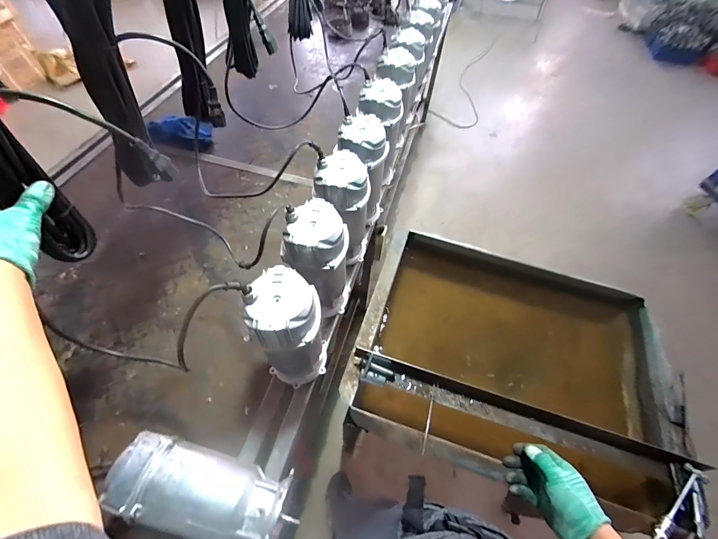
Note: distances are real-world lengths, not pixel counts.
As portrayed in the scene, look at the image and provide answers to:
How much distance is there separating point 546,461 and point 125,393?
0.85m

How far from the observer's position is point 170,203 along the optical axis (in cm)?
109.1

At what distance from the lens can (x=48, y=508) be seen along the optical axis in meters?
0.22

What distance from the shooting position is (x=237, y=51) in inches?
30.68

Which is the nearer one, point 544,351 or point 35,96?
point 35,96

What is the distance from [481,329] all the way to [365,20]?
1.92 metres

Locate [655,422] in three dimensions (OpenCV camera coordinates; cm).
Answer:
(69.0, 35.8, 74.8)

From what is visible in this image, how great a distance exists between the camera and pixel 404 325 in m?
1.05

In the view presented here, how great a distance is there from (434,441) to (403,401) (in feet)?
0.76

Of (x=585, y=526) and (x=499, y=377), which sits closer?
(x=585, y=526)

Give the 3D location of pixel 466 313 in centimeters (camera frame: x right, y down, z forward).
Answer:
(34.5, 14.0, 103.3)

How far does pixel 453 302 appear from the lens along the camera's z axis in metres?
1.04

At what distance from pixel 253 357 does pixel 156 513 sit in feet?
1.03

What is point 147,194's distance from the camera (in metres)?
1.05

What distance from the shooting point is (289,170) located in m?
1.23

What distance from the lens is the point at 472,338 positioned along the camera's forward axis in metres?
1.02

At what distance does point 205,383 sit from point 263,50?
151.8 cm

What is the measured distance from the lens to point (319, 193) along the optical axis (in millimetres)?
724

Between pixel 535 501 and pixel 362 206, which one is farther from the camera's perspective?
pixel 362 206

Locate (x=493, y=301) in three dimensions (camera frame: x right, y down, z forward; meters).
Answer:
(0.429, 0.101, 1.026)

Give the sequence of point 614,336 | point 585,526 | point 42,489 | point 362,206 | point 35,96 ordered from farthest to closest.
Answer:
point 614,336, point 362,206, point 585,526, point 35,96, point 42,489

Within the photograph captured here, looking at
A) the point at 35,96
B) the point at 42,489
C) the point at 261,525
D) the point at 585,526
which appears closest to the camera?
the point at 42,489

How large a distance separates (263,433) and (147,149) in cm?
57.0
